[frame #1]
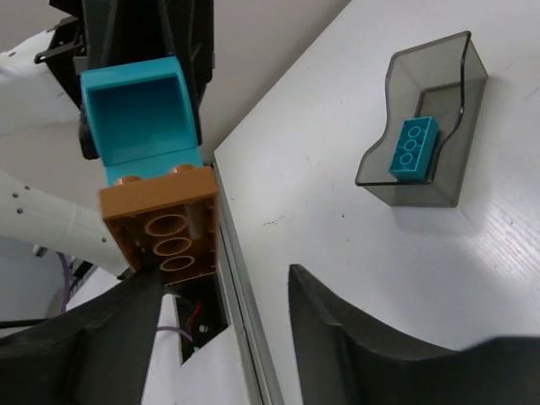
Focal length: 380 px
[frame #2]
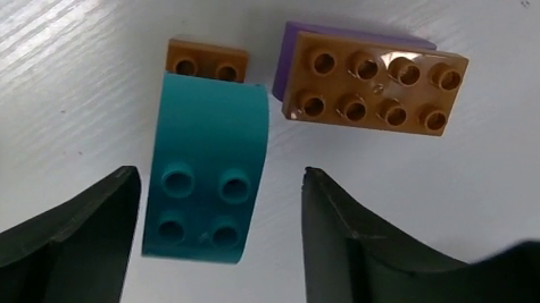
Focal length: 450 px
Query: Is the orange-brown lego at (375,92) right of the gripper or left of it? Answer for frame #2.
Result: right
